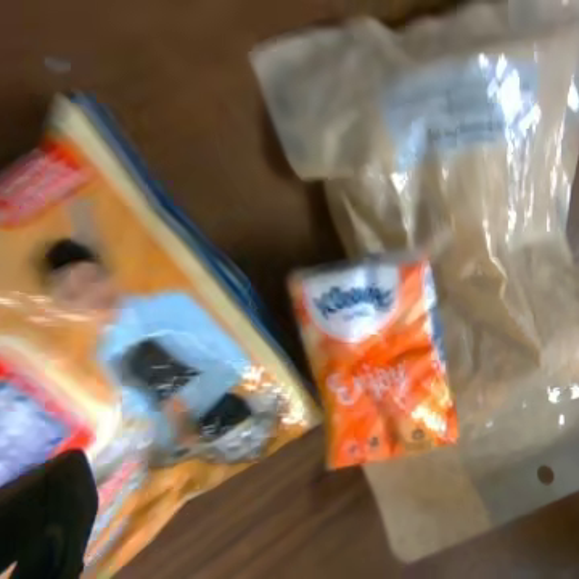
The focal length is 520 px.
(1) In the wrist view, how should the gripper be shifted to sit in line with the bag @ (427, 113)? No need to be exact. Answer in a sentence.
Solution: In its own frame, the gripper should go toward the bag @ (427, 113) by 3 cm right and 5 cm up.
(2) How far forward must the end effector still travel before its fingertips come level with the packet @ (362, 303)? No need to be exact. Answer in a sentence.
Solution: Along where the gripper points, the separation between its tips and the packet @ (362, 303) is 9 cm.
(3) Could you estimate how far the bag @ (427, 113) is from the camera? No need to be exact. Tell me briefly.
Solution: The bag @ (427, 113) is at a depth of 20 cm.
